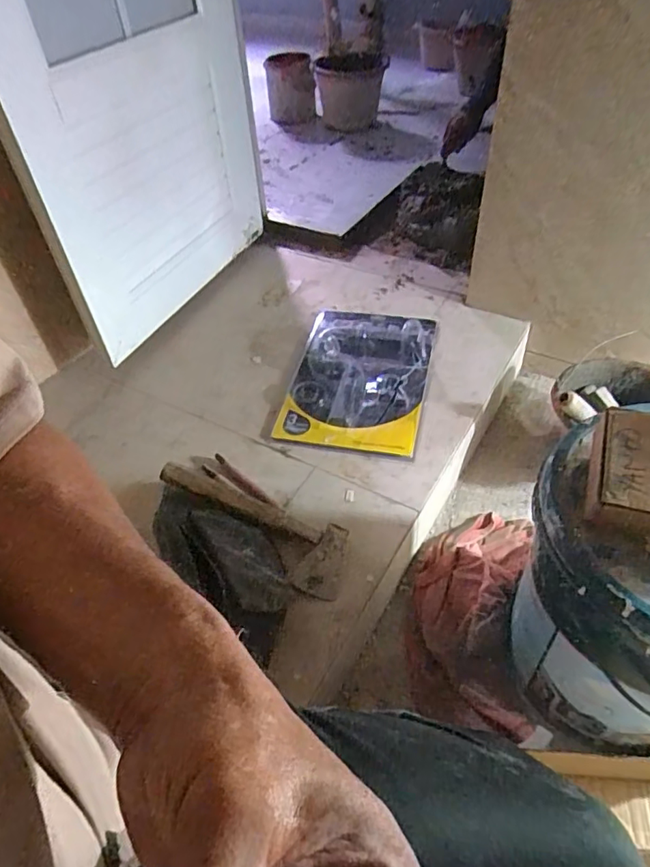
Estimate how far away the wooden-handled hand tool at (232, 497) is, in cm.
83.1
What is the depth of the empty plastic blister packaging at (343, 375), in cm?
109.3
